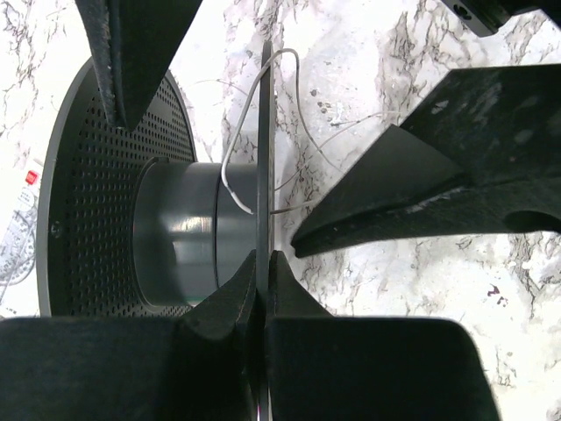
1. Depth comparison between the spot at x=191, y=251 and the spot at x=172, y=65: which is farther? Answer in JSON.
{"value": "spot at x=172, y=65"}
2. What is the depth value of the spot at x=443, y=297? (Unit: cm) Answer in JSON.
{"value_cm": 29.5}
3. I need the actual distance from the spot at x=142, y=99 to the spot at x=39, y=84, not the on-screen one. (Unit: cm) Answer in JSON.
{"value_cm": 35.9}
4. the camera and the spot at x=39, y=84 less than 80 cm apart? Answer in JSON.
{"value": true}
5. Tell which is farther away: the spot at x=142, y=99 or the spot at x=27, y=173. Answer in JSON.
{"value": "spot at x=27, y=173"}
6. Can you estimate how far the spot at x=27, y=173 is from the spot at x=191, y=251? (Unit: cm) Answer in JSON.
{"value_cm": 31.9}
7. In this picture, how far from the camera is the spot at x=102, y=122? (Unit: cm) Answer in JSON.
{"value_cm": 12.9}
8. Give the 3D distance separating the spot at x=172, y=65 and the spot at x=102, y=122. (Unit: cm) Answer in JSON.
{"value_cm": 24.2}
